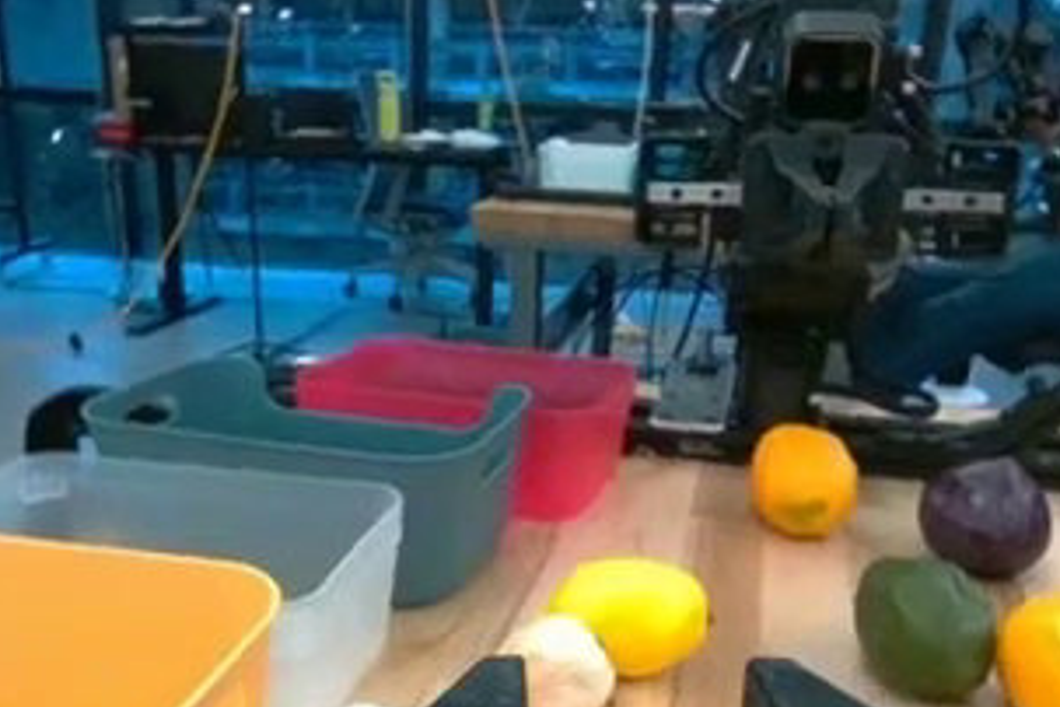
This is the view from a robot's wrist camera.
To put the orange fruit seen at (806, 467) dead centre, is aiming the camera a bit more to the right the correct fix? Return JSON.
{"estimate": "yes"}
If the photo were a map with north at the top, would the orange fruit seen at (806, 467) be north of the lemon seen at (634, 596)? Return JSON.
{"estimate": "yes"}
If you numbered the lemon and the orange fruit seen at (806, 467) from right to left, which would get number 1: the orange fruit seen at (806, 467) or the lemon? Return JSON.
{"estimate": "the orange fruit"}
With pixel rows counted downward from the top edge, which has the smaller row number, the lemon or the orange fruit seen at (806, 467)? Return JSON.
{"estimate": "the orange fruit"}
